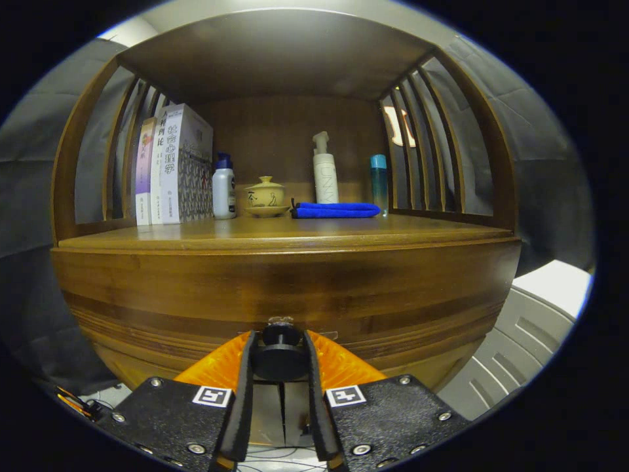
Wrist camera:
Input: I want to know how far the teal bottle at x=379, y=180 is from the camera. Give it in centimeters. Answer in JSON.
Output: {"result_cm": 41.1}
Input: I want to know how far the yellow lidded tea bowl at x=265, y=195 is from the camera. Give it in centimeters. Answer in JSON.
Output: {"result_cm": 35.6}
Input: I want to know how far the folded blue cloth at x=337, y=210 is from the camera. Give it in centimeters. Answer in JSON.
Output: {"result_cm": 32.9}
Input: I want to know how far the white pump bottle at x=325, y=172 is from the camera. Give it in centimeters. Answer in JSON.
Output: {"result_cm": 40.1}
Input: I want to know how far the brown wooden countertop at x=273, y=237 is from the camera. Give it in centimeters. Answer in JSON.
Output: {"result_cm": 14.1}
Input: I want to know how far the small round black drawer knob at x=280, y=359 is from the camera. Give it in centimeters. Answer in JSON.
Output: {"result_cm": 10.6}
